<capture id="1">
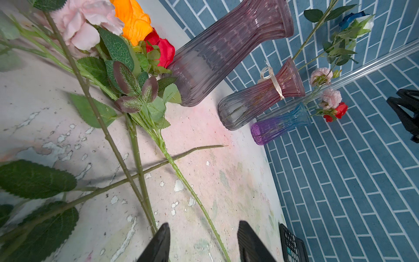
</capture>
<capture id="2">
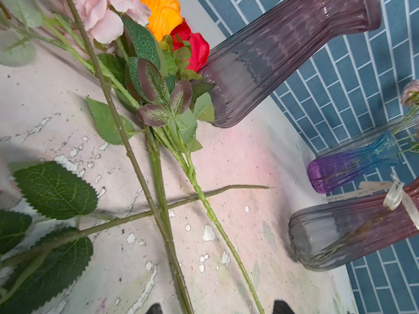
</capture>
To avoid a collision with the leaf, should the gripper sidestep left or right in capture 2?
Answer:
right
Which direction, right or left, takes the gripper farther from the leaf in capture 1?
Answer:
right
